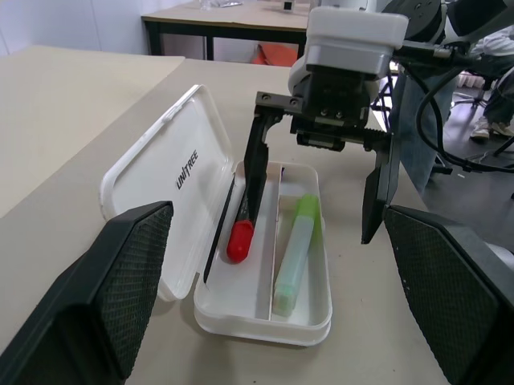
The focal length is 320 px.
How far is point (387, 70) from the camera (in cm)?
16.4
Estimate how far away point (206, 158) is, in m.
0.271
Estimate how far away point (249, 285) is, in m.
0.229
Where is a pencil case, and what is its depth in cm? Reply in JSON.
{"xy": [164, 172], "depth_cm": 20.3}
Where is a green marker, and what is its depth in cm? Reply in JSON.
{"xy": [292, 252], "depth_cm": 23.6}
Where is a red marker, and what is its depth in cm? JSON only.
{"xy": [239, 239], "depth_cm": 24.0}
